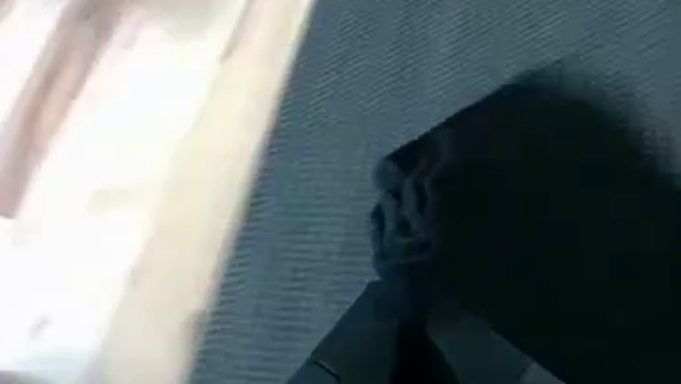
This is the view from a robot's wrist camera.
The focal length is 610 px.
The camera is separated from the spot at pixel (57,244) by 0.364 meters.
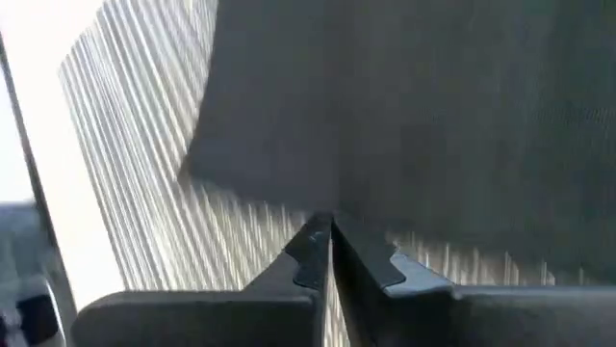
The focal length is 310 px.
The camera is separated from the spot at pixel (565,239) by 0.085 meters.
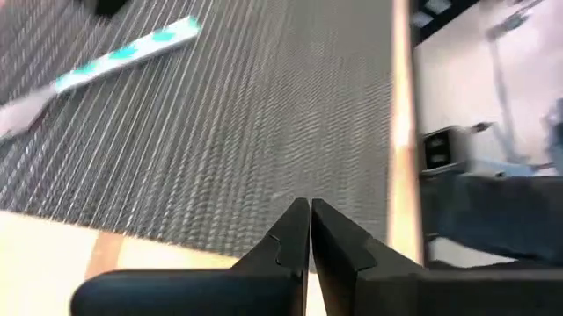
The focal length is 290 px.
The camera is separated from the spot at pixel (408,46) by 0.394 meters.
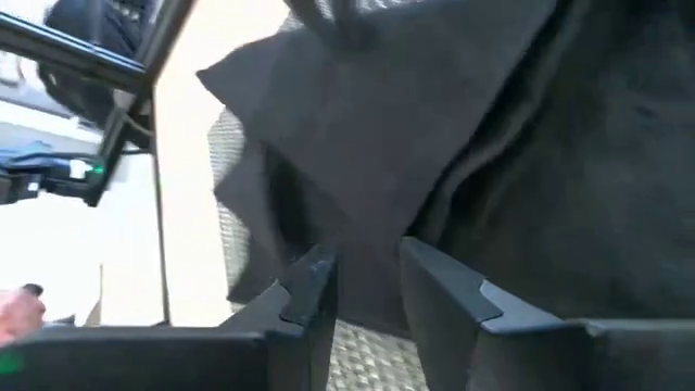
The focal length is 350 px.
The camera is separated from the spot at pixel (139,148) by 0.503 meters.
